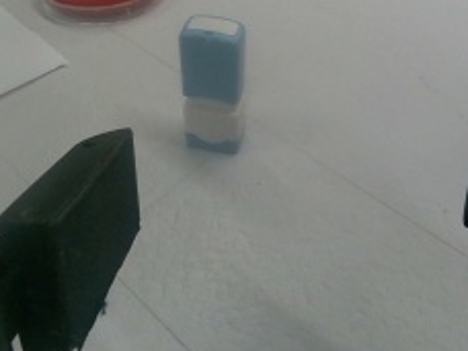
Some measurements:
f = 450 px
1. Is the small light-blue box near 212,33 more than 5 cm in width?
no
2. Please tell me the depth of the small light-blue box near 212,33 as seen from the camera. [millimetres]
approximately 160 mm
